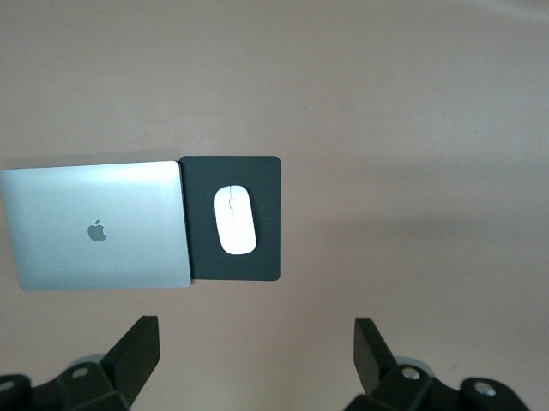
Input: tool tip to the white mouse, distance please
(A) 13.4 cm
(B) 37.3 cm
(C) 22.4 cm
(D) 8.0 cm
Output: B
